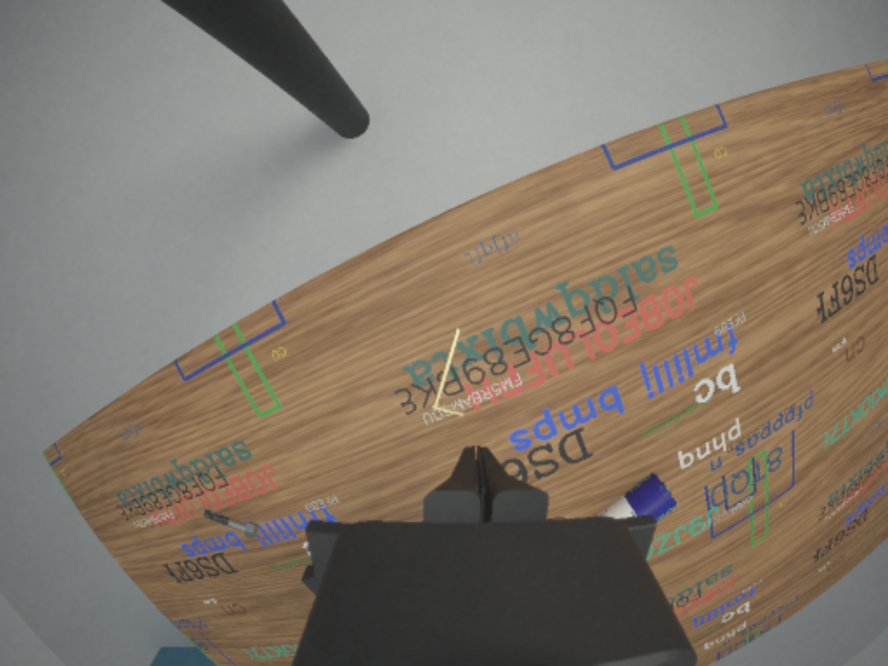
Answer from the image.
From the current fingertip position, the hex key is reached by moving 14 mm left, 4 mm up and 101 mm forward.
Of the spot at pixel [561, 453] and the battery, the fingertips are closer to the spot at pixel [561, 453].
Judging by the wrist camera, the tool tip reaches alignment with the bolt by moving down.
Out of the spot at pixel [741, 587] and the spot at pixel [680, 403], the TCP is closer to the spot at pixel [680, 403].
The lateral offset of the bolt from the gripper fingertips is 190 mm left.
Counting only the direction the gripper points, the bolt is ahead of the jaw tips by 99 mm.
